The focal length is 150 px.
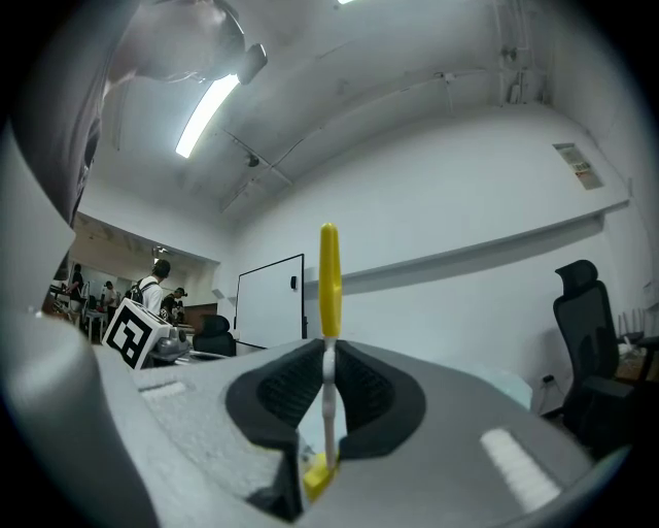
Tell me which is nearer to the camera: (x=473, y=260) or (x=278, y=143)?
(x=473, y=260)

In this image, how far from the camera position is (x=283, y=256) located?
204.3 cm

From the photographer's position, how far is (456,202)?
1075 mm

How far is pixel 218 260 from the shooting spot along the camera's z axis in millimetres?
2833

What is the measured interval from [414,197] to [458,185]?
1.426ft

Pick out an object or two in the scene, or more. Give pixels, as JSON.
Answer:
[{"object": "brush", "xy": [327, 300]}]

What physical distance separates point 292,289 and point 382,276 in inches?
35.30

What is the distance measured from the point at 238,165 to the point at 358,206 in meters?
2.217

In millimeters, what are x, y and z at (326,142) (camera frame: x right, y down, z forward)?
(-51, -1702, 1910)

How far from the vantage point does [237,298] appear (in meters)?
2.127

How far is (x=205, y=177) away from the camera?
224.7cm

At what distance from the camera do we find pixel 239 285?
7.142 feet

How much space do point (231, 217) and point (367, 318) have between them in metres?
3.553

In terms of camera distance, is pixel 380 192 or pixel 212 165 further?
pixel 212 165

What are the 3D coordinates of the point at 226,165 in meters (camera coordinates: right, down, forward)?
(-1.785, -1.656, 2.127)

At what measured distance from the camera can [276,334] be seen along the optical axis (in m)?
1.523

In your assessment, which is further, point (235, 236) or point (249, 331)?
point (235, 236)

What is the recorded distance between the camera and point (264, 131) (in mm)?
1728
